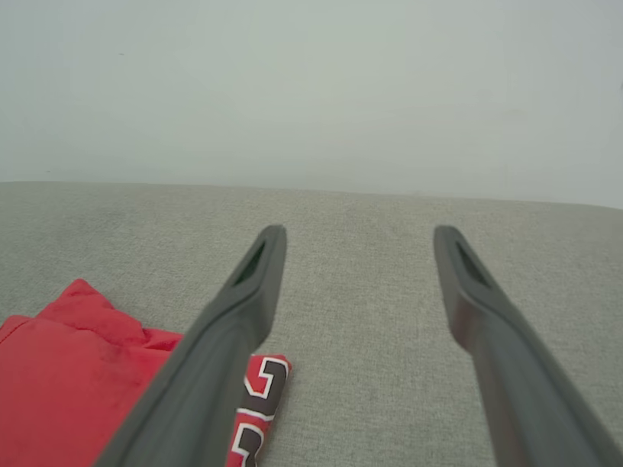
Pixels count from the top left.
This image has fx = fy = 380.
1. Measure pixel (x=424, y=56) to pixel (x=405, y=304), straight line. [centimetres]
They're about 41.1 cm apart.
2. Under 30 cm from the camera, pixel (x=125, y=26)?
no
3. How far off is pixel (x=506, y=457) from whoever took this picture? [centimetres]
6.0 cm from the camera.
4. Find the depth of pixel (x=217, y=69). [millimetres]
It's roughly 624 mm from the lens.
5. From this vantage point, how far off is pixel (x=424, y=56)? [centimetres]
Looks like 53.9 cm.
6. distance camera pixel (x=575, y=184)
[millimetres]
Maybe 589 mm.
